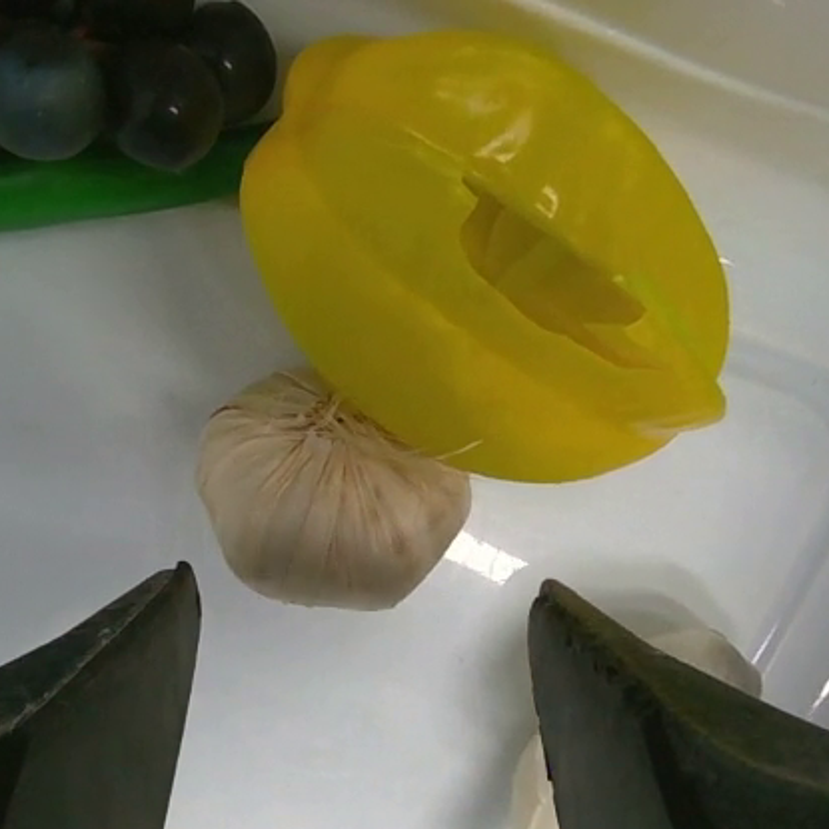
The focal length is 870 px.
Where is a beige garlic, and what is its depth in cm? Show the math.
Pixel: (334, 508)
Endpoints: (206, 429), (426, 575)
Apparent size = √((426 − 206)² + (575 − 429)²) = 264 px
True size ≈ 4.5 cm
Distance from the camera = focal length × true size / apparent size = 870 × 4.5 / 264 = 14.8 cm
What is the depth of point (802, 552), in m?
0.205
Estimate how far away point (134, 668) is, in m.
0.113
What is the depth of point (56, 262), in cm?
16.2
